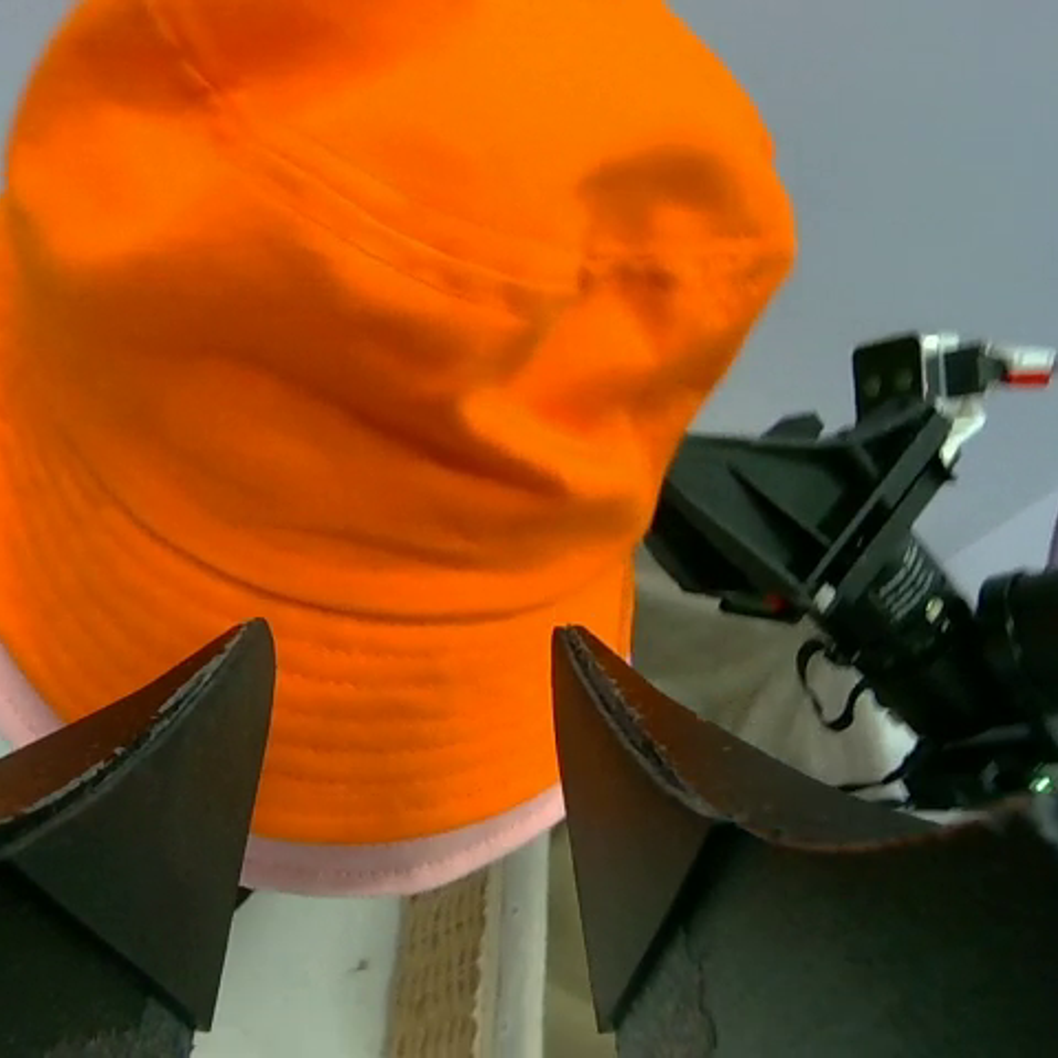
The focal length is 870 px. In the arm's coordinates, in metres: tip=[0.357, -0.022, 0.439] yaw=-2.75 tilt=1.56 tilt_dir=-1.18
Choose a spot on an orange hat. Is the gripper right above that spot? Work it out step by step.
Orange hat: at (333, 325)
Going straight down, the gripper lands at: (329, 757)
Offset right in the image ≈ -0.028 m
Offset up in the image ≈ 0.037 m
Image right, in the arm's axes = (cos(yaw), sin(yaw)) = (cos(-2.75), sin(-2.75)) = (-0.924, -0.382)
Image up, in the arm's axes = (-sin(yaw), cos(yaw)) = (0.382, -0.924)
Move = offset right · image right + offset up · image up = -0.028 · (-0.924, -0.382) + 0.037 · (0.382, -0.924) = (0.040, -0.023) m
New position = tip + move = (0.357, -0.022) + (0.040, -0.023) = (0.397, -0.045) m
Length of the move = √(0.040² + (-0.023)²) = 0.046 m
Lined up (within 0.02 m)? 0.046 ≥ 0.02, so no
